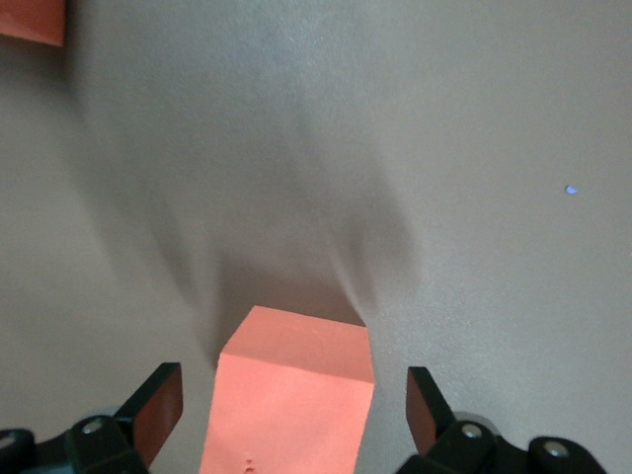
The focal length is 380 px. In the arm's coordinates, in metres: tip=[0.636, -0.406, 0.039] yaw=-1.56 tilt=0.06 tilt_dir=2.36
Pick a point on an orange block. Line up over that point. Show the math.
Orange block: pixel (291, 395)
Going straight down, the gripper lands at: (295, 385)
Error right in the image ≈ 0.000 m
Error up in the image ≈ 0.005 m, after correcting for the viewing angle (in raw pixels, the point is below the landing spot)
Image right, in the arm's axes = (cos(yaw), sin(yaw)) = (cos(-1.56), sin(-1.56)) = (0.011, -1.000)
Image up, in the arm's axes = (-sin(yaw), cos(yaw)) = (1.000, 0.011)
Move = error right · image right + error up · image up = 0.000 · (0.011, -1.000) + 0.005 · (1.000, 0.011) = (0.005, 0.000) m
Target = tip + move = (0.636, -0.406) + (0.005, 0.000) = (0.641, -0.406) m
Length of the move = √(0.005² + 0.000²) = 0.005 m
Lined up before the move (within 0.02 m)? 0.005 < 0.02, so yes
